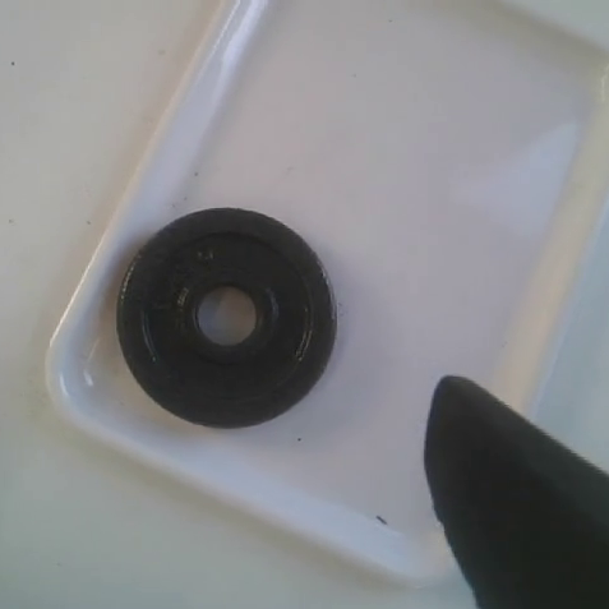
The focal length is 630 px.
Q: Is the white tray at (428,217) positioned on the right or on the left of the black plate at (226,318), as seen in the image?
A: Right.
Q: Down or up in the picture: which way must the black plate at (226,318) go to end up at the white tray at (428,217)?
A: Up.
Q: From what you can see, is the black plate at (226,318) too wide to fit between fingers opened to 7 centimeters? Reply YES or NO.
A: YES.
